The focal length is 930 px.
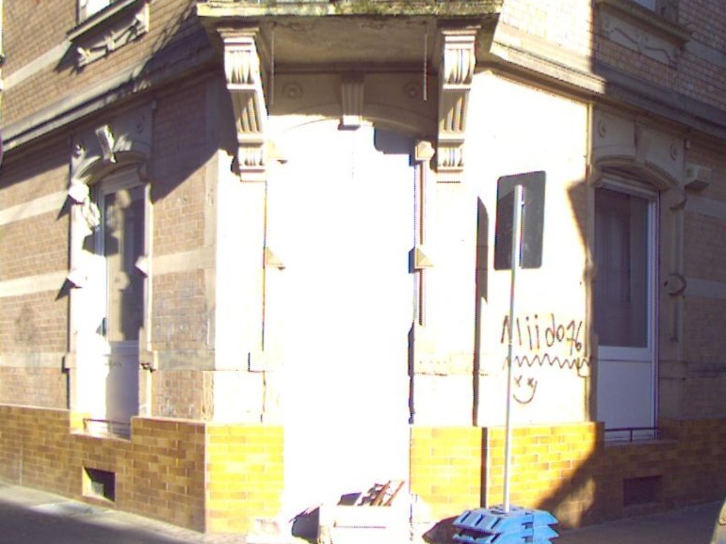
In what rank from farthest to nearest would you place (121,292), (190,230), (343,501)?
(121,292)
(190,230)
(343,501)

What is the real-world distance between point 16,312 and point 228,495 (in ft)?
16.2

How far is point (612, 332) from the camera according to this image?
10.1m

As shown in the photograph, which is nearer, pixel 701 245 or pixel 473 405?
pixel 473 405

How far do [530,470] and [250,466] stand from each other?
7.94 feet

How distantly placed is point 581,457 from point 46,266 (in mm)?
6316

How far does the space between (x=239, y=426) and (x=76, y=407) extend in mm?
2933

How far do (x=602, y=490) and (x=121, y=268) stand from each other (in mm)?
5605

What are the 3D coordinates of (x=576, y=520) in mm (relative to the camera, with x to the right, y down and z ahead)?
(1949, 2187, 8500)

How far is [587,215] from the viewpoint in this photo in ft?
29.7

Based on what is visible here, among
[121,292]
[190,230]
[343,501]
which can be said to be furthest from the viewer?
[121,292]

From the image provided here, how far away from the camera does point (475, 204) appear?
26.5ft

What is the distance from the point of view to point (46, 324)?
10682 millimetres

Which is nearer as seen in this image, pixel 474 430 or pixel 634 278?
pixel 474 430

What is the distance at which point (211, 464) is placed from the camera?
25.6 ft

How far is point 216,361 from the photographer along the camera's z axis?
8.02 m

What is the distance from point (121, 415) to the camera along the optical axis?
968cm

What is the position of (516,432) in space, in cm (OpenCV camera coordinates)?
(130, 132, 796)

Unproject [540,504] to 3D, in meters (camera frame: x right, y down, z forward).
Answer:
(1.45, 1.84, 7.62)

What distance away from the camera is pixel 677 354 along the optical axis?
10.0m

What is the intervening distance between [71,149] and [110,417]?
296 centimetres

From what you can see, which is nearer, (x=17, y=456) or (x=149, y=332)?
(x=149, y=332)

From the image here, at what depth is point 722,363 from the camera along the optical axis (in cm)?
1070
